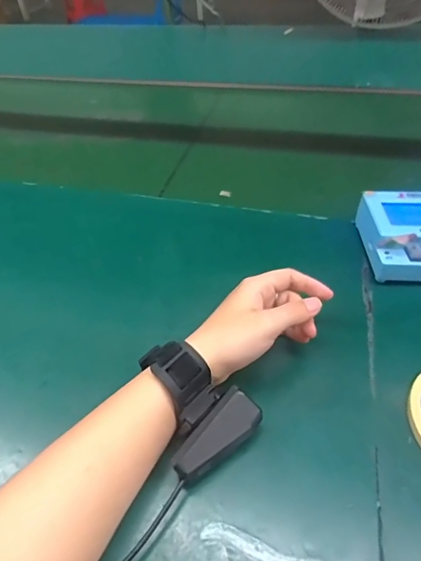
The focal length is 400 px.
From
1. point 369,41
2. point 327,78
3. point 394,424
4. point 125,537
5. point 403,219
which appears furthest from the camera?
point 327,78

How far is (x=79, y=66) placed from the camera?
1435 mm

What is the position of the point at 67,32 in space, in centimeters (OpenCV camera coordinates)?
(-53.4, -92.7, 136.3)

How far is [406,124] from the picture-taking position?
1001mm

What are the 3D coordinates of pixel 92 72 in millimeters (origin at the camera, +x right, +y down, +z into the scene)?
(-458, -808, 1440)

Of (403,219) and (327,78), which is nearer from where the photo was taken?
(403,219)

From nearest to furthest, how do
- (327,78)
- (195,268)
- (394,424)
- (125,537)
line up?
(125,537) → (394,424) → (195,268) → (327,78)

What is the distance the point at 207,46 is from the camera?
1134 millimetres

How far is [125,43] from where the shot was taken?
1332 mm

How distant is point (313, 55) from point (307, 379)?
1101 millimetres

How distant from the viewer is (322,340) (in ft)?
1.259

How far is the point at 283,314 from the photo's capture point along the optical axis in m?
0.322

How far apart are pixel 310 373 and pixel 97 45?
148.5cm

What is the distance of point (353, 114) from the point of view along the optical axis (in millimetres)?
1113

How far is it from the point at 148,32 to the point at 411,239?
4.073 ft

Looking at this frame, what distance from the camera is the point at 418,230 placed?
394mm

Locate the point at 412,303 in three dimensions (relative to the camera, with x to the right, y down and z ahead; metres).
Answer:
(0.196, 0.020, 0.398)

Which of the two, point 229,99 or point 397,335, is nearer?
point 397,335

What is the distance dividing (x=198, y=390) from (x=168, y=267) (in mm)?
378

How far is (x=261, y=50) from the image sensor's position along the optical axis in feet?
3.591

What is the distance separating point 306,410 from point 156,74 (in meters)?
1.335

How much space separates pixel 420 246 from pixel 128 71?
53.26 inches

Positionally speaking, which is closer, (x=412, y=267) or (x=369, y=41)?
(x=412, y=267)
